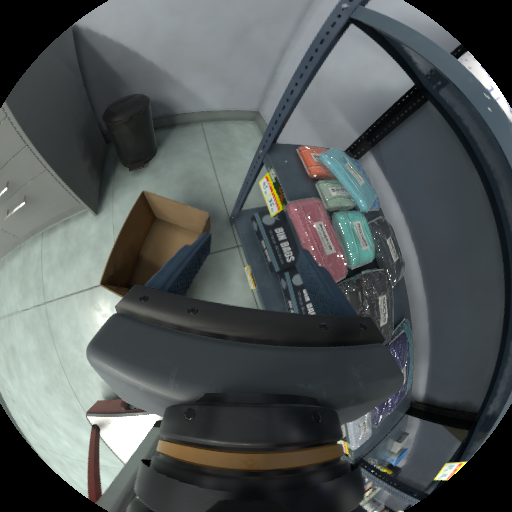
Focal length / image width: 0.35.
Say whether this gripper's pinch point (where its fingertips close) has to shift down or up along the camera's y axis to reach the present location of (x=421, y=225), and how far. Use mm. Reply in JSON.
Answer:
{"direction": "up", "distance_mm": 91}

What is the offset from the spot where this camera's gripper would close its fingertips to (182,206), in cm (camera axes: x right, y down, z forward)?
(-26.1, -16.9, 37.3)

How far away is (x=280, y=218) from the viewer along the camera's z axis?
76.5 cm

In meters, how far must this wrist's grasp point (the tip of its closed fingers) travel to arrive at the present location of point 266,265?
0.570

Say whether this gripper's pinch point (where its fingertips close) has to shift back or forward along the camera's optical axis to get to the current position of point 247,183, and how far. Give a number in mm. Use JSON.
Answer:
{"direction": "forward", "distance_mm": 374}

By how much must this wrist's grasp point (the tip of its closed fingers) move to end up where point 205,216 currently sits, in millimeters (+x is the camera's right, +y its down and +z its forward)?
(-180, -135, 403)

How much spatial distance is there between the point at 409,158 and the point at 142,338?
2.282ft

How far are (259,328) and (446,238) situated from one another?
628mm

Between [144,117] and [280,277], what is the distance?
991 millimetres

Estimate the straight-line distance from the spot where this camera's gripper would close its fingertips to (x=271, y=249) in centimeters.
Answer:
51.6

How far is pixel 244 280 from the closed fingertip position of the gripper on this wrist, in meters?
0.628

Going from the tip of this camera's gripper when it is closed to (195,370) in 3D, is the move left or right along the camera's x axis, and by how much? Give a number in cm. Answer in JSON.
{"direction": "left", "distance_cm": 1.7}

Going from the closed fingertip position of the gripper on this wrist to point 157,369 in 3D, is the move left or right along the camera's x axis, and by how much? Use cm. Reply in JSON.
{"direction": "left", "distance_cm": 2.9}

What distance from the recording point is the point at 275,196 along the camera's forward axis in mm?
411

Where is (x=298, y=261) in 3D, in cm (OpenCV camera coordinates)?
(5.0, 0.7, 20.6)

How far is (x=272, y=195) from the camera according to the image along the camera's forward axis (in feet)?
1.373

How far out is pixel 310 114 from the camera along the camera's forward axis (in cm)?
65.1

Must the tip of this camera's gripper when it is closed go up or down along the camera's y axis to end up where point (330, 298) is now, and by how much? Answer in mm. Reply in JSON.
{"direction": "down", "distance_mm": 37}

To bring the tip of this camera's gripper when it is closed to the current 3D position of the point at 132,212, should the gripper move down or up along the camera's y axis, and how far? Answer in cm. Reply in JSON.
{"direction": "up", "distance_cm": 14.9}

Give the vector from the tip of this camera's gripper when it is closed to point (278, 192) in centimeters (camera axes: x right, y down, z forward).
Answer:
(5.4, -14.1, 18.8)
